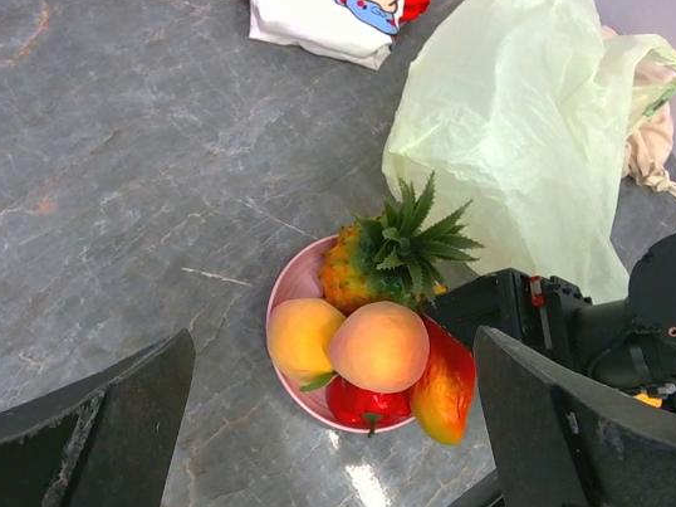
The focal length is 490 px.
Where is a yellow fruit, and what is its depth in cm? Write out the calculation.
Location: (303, 323)
Endpoints: (292, 381), (311, 299)
Apparent span = sqrt((311 - 292)**2 + (381 - 299)**2) = 84 px
True span ~ 7.3 cm
Distance = focal length * true span / apparent span = 490 * 7.3 / 84 = 42.6 cm
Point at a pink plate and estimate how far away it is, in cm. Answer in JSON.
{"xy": [298, 282], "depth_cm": 50.1}
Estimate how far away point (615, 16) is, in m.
0.791
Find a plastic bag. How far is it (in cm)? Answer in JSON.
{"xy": [522, 107], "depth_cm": 44.8}
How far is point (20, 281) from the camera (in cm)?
42.6
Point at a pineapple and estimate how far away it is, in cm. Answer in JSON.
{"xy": [382, 258], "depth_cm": 40.7}
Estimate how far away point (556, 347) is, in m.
0.317
